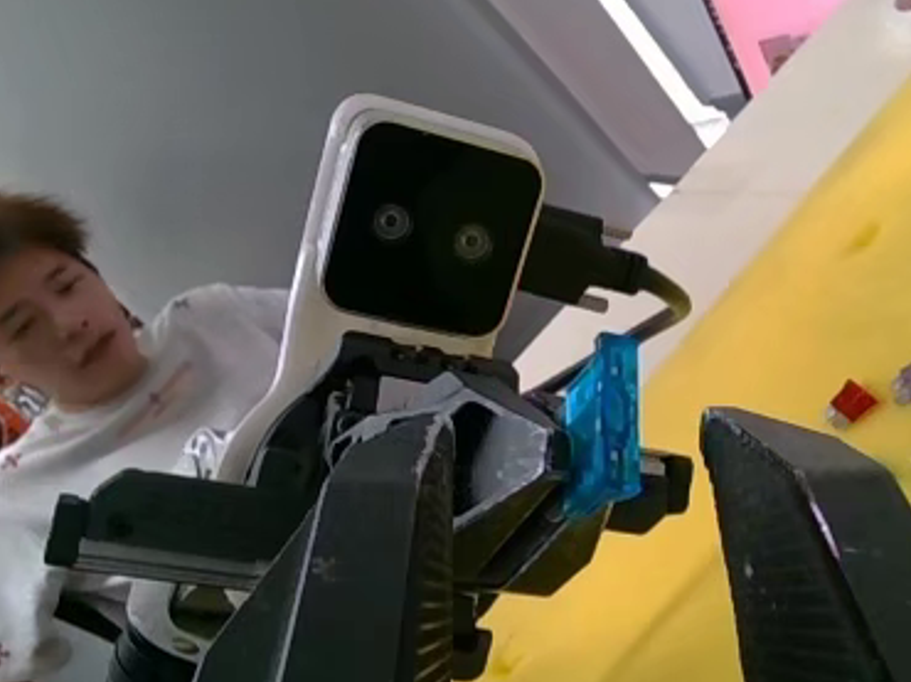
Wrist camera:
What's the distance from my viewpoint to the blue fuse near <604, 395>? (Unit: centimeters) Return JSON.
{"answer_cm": 10.4}

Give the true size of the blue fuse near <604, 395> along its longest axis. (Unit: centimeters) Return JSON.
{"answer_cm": 1.9}

